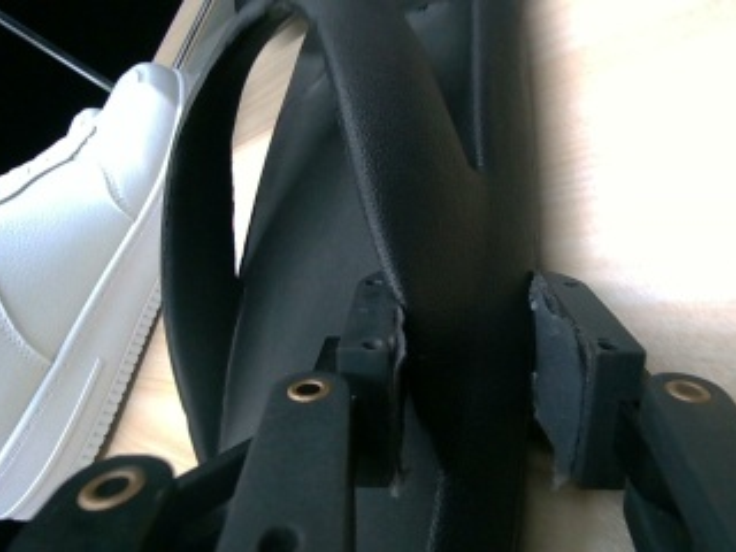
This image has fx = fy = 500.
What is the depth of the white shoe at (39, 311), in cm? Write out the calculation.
Actual size ~ 19.2 cm
Edge pixels: (14, 516), (61, 142)
Size in pixels = sqrt((61 - 14)**2 + (516 - 142)**2) = 377 px
Depth = focal length * actual size / size in pixels = 500 * 19.2 / 377 = 25.5 cm
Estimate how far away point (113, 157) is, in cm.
26.9
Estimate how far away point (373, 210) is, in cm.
8.6
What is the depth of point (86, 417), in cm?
24.2
